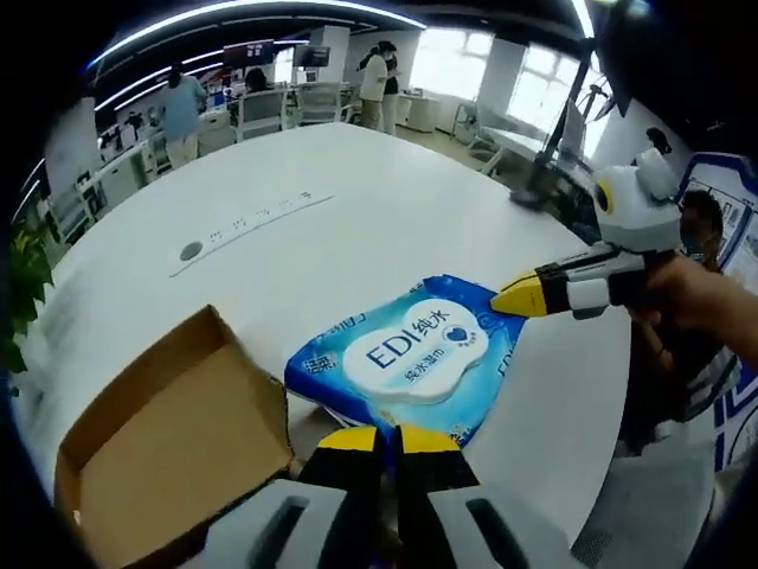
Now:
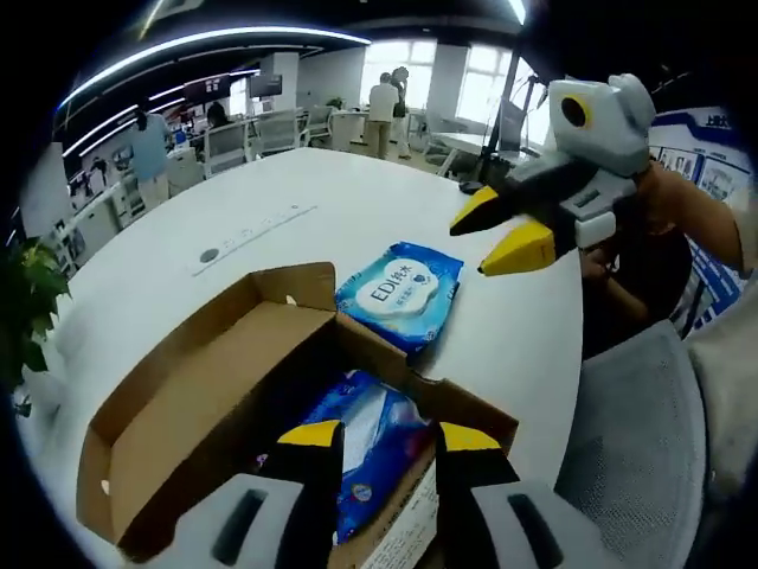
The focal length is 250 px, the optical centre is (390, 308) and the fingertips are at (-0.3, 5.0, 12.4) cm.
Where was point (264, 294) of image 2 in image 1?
[225, 336]
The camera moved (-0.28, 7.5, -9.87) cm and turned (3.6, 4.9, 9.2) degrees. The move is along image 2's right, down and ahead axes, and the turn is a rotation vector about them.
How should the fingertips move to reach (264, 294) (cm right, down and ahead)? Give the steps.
In image 1: (225, 336)
Lens distortion: too large to triangulate
Depth ≈ 26.4 cm
Right of the camera ≈ -14.6 cm
Down from the camera ≈ -1.6 cm
From the fingertips = (right, down, depth) - fingertips = (-14.6, -1.6, 26.4) - (-0.3, 5.0, 12.4) = (-14.3, -6.6, 14.0) cm
Between the fingers? no
